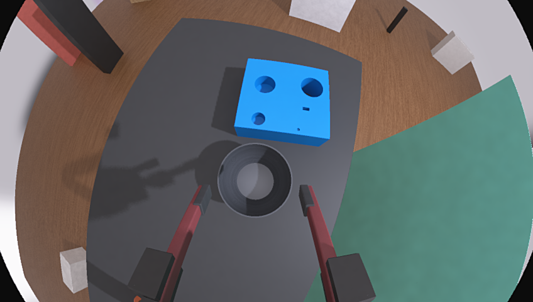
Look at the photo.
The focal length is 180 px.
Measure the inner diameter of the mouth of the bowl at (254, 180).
10.1 cm
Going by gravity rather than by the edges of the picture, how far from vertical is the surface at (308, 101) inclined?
90 deg
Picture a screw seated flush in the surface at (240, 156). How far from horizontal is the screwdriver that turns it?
24 deg
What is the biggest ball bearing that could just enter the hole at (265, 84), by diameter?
3.4 cm
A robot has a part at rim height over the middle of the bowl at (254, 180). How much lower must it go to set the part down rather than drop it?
5.0 cm
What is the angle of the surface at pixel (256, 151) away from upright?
22 deg
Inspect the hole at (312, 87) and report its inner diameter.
4.0 cm
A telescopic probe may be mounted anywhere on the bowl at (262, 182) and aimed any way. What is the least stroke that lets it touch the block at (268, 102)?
2.2 cm
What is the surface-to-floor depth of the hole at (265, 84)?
2.5 cm
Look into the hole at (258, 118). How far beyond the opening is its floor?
1.7 cm
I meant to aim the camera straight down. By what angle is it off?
12 deg
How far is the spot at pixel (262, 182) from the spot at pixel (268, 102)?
12.9 cm
